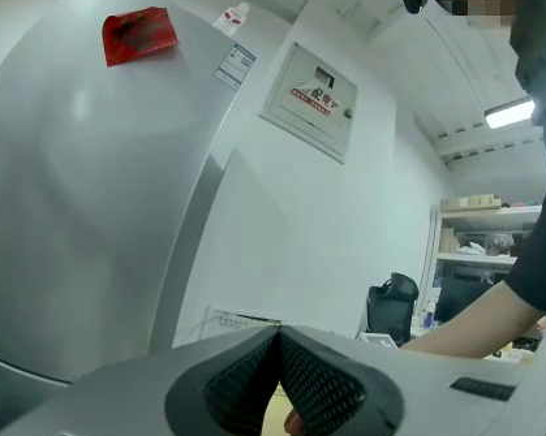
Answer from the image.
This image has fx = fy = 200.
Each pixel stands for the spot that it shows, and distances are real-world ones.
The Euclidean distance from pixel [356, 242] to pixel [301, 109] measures 0.707 m.
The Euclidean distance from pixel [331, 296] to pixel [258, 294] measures 0.370 m.
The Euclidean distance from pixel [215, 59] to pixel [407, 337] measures 1.687 m.
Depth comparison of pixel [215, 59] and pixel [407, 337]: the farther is pixel [407, 337].
